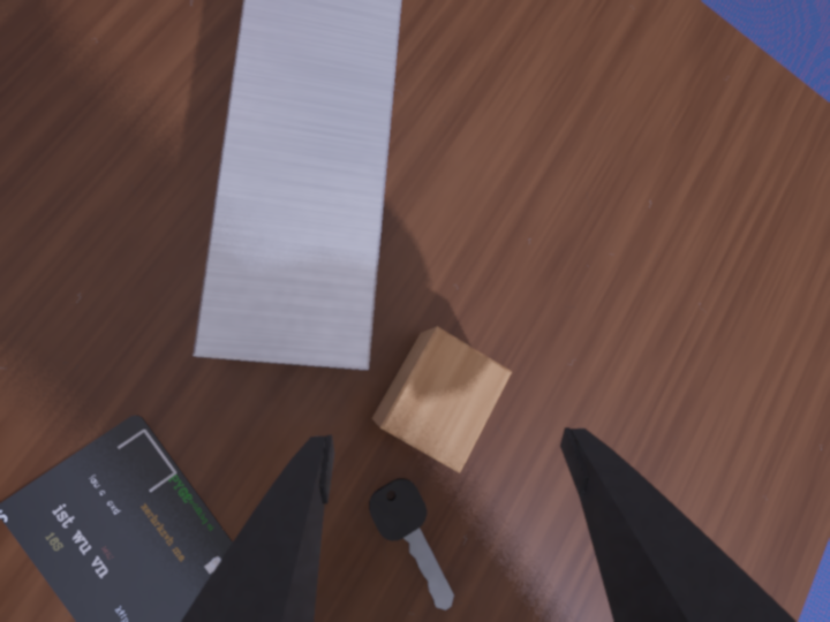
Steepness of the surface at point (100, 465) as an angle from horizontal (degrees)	0
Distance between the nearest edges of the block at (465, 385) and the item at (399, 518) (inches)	0.5
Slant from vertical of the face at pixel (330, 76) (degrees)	90
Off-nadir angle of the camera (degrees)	13
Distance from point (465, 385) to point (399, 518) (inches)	2.5
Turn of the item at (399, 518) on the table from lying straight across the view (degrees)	62
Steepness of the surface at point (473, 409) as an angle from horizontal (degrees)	0
